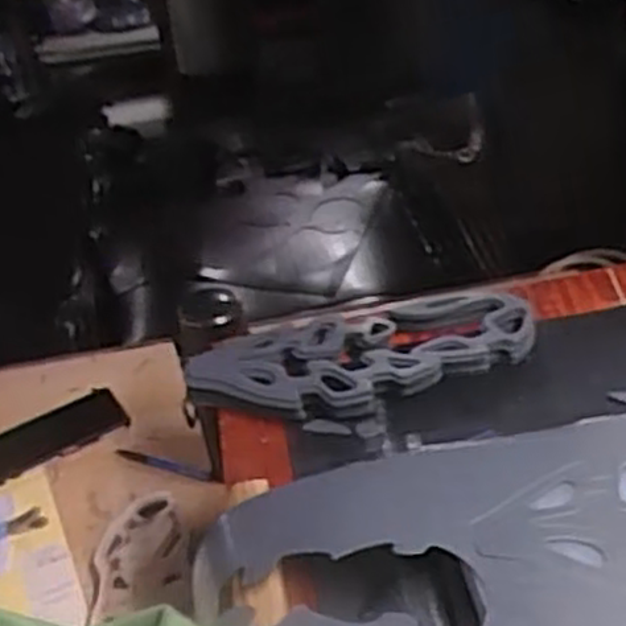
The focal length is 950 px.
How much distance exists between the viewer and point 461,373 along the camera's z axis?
74.5 cm

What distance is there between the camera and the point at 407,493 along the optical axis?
59.8 centimetres

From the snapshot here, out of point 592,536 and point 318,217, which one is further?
point 318,217

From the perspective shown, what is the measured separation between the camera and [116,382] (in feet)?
4.15

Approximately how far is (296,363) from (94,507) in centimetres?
41.2

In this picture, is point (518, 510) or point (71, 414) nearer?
point (518, 510)

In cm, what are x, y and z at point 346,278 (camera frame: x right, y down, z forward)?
(5.7, -5.8, 158.8)

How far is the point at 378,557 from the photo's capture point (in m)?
0.57

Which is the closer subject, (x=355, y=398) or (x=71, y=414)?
(x=355, y=398)

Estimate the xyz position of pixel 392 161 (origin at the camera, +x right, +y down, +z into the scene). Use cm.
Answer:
(16.0, -30.2, 190.7)

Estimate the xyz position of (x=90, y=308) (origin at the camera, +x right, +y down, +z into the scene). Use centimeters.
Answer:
(-39.0, -0.7, 168.9)

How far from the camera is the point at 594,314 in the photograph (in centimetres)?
80.2

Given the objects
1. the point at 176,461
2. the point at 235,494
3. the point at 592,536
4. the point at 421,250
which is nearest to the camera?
the point at 592,536

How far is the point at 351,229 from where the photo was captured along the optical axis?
5.569 ft

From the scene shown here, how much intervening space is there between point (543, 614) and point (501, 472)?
11.2 cm

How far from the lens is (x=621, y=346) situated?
75.7 cm

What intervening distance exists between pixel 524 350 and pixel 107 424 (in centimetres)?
59.5

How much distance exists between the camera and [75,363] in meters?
1.30

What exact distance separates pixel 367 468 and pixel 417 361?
14.2 centimetres

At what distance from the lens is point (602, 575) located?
531 millimetres

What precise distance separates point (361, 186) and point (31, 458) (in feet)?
2.86

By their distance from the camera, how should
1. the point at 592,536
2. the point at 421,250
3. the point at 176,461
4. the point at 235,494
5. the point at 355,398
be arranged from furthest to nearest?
the point at 421,250 → the point at 176,461 → the point at 355,398 → the point at 235,494 → the point at 592,536

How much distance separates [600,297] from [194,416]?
1.595 ft
